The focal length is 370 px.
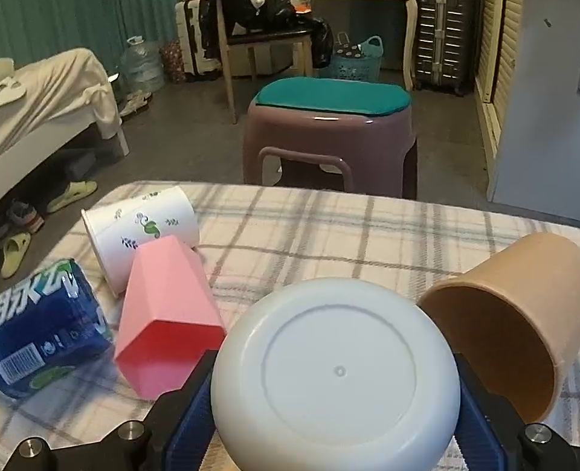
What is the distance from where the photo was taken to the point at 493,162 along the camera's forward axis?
3.561 ft

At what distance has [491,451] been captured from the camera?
0.063 m

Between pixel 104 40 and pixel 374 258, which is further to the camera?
pixel 104 40

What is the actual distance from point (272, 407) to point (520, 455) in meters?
0.059

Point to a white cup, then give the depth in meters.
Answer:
(336, 392), 0.085 meters

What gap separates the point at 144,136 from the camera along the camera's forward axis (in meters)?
1.887

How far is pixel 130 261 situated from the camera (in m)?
0.247

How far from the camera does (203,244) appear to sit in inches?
12.16

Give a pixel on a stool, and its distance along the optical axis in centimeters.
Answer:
(330,138), 63.2 centimeters

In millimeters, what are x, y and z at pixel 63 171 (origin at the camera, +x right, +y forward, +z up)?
(-1171, 1645, 342)

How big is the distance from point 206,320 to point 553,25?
3.586ft

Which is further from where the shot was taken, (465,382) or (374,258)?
(374,258)

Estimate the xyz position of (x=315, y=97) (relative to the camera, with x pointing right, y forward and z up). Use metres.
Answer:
(0.045, 0.694, 0.270)

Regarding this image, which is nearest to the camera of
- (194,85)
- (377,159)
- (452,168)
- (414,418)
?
(414,418)

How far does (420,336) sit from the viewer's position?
0.094 m

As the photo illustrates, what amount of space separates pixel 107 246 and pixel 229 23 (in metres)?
1.658

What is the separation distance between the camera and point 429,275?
0.255 meters

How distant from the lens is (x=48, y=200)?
1475mm

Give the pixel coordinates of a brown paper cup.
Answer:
(517, 319)

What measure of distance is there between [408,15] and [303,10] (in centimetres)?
64.1
